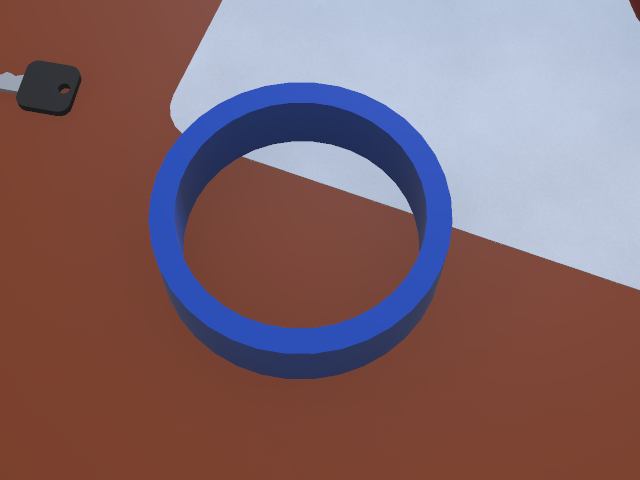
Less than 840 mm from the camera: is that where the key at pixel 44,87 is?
yes
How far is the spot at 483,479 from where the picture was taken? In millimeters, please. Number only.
297
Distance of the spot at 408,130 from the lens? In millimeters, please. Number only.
319
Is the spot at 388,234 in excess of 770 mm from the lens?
no
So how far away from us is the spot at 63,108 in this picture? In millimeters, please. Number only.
347
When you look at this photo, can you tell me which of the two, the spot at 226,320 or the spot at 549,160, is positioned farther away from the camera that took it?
spot at 549,160
